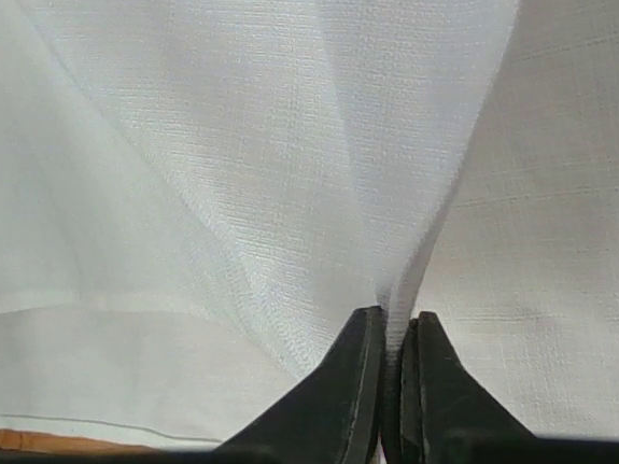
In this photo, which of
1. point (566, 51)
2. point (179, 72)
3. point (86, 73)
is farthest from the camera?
point (86, 73)

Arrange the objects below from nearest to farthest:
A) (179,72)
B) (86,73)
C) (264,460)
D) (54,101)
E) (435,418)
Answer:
(264,460)
(435,418)
(179,72)
(86,73)
(54,101)

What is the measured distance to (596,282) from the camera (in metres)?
0.188

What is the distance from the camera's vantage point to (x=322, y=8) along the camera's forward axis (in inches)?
7.75

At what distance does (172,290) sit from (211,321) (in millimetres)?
20

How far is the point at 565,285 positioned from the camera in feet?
0.637

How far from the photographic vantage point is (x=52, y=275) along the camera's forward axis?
1.082 ft

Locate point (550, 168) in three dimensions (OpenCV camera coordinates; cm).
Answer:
(6.6, -1.7, 18.3)

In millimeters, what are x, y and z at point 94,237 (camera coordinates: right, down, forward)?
(-88, 2, 301)

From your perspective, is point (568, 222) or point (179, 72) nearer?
point (568, 222)

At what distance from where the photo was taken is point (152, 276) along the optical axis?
28.9 cm

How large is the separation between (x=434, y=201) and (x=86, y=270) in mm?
175

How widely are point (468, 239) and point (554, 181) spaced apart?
33mm

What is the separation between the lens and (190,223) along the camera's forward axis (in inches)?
10.23

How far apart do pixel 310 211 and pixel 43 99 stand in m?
0.126

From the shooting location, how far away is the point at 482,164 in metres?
0.194

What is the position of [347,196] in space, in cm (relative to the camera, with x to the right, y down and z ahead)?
(1.2, -1.1, 21.5)

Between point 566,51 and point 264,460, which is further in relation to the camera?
point 566,51

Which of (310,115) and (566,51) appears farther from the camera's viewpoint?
(310,115)

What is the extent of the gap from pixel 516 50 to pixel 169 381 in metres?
0.213

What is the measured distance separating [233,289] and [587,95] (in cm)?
14.6

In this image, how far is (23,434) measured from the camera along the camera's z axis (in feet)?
1.352

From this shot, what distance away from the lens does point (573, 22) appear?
16.6 centimetres
